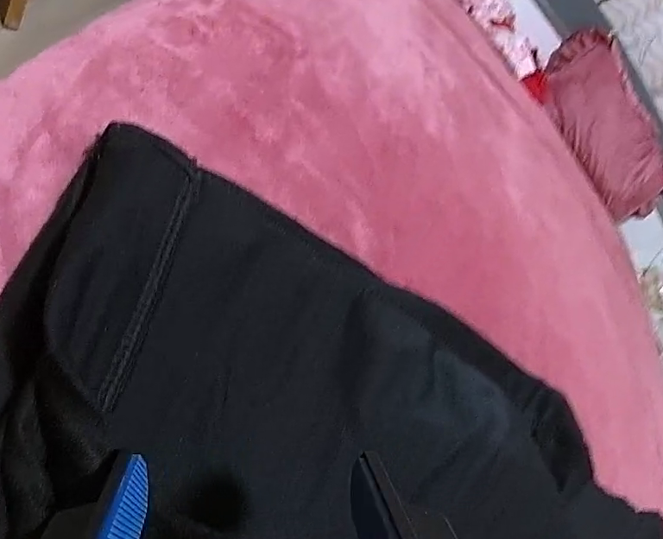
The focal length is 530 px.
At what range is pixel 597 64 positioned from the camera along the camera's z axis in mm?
1473

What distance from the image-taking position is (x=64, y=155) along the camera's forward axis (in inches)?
6.51

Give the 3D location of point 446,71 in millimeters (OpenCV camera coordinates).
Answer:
(143, -238, 603)

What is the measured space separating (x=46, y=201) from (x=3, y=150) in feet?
0.084

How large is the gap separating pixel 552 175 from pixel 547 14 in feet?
3.066

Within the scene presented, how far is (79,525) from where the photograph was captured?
80mm

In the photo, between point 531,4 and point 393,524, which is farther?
point 531,4

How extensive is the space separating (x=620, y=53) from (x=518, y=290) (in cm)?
154.1

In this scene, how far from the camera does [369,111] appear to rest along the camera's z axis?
0.362 meters

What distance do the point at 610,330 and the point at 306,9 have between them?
638 millimetres

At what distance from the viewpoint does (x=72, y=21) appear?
82.6cm

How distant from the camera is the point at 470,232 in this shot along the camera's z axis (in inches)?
15.77

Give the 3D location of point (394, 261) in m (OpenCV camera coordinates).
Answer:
(0.035, -0.005, 0.294)

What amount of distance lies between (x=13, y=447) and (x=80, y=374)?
0.025 meters

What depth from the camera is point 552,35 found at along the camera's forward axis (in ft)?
5.007

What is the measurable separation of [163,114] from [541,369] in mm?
350

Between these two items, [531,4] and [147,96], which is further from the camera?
[531,4]

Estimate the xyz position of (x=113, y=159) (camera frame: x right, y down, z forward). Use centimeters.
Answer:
(-7.1, -3.8, 16.5)

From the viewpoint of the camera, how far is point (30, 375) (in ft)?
0.365

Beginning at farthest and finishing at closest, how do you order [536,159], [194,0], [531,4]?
[531,4] > [536,159] > [194,0]

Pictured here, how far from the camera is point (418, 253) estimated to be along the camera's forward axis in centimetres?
31.7

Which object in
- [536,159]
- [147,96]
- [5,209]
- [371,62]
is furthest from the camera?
[536,159]

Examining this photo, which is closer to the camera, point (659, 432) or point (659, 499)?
point (659, 499)
